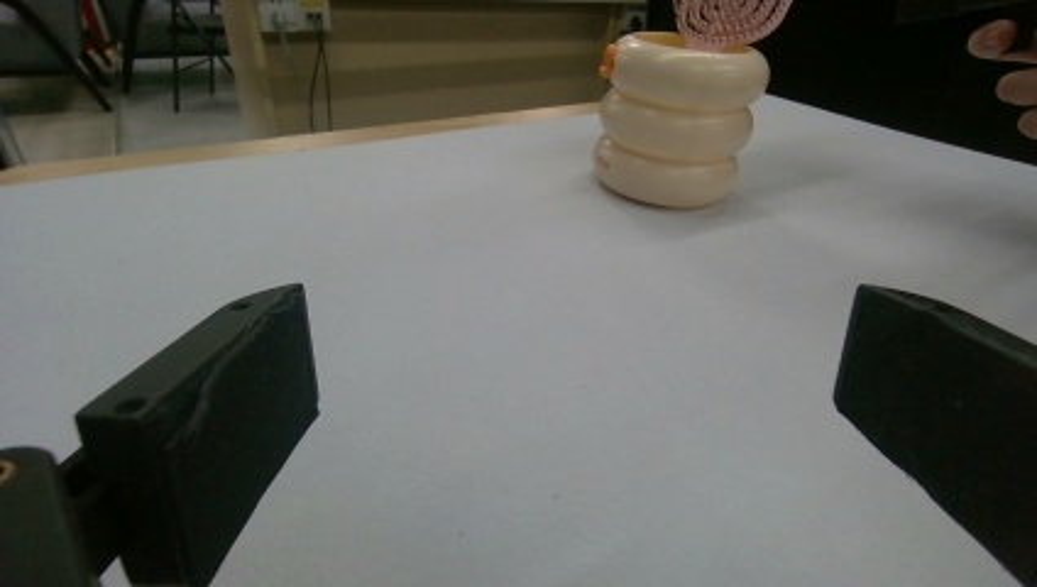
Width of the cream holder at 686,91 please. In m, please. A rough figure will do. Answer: 0.10 m
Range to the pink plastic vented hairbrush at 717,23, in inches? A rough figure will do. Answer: 13 in
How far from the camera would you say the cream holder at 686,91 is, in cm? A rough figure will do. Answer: 32 cm
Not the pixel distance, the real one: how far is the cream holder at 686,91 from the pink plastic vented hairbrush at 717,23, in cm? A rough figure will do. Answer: 5 cm
